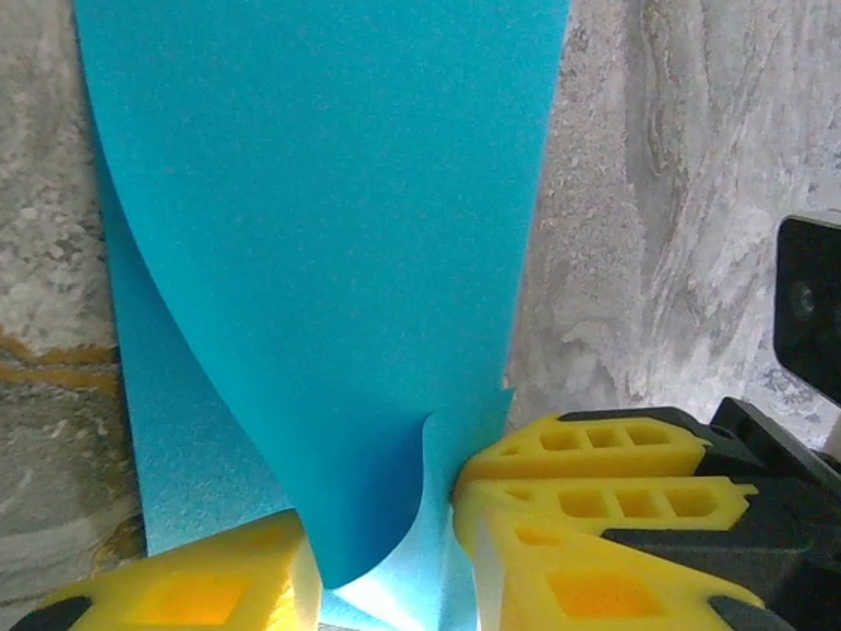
<question>what in-plane offset gets the end effector aligned with the loosely cyan-blue paper sheet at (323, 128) in the wrist cam view
In centimetres, please. Digits only. Positive means right and down.</question>
<answer>[-1.1, -6.0]</answer>
